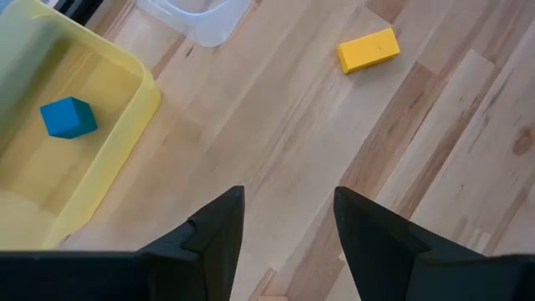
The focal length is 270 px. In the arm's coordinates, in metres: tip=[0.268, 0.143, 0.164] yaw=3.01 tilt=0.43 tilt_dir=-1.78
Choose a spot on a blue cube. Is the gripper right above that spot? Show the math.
Blue cube: pixel (68, 113)
Where the gripper would land: (274, 184)
Gap right in the picture ≈ -0.191 m
Gap up in the picture ≈ 0.068 m
Picture right, in the arm's axes = (cos(yaw), sin(yaw)) = (cos(3.01), sin(3.01)) = (-0.991, 0.131)
Picture up, in the arm's axes = (-sin(yaw), cos(yaw)) = (-0.131, -0.991)
Move = gap right × picture right + gap up × picture up = -0.191 × (-0.991, 0.131) + 0.068 × (-0.131, -0.991) = (0.180, -0.092) m
Goal = tip + move = (0.268, 0.143) + (0.180, -0.092) = (0.448, 0.051) m
Distance to move = √(0.180² + (-0.092)²) = 0.202 m
Lined up (within 0.02 m)? 0.202 ≥ 0.02, so no
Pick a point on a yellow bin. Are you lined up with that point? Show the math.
Yellow bin: pixel (60, 63)
Where the gripper would land: (274, 184)
Gap right in the picture ≈ -0.220 m
Gap up in the picture ≈ 0.126 m
Picture right, in the arm's axes = (cos(yaw), sin(yaw)) = (cos(3.01), sin(3.01)) = (-0.991, 0.131)
Picture up, in the arm's axes = (-sin(yaw), cos(yaw)) = (-0.131, -0.991)
Move = gap right × picture right + gap up × picture up = -0.220 × (-0.991, 0.131) + 0.126 × (-0.131, -0.991) = (0.202, -0.154) m
Goal = tip + move = (0.268, 0.143) + (0.202, -0.154) = (0.470, -0.011) m
Distance to move = √(0.202² + (-0.154)²) = 0.254 m
Lined up (within 0.02 m)? 0.254 ≥ 0.02, so no
